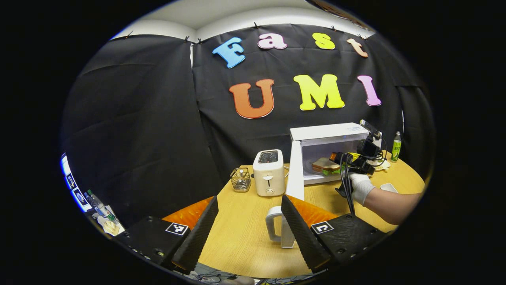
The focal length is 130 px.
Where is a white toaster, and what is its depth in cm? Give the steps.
Position in the image: (267, 163)
Edge pixels: (254, 174), (284, 171)
Apparent span = sqrt((284 - 254)^2 + (174 - 171)^2) = 30 px
Physical span: about 10.8 cm
Depth = focal length * physical span / apparent span = 130 * 10.8 / 30 = 46.8 cm
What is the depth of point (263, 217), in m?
0.354
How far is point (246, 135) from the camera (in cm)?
80.9
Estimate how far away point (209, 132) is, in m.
0.814
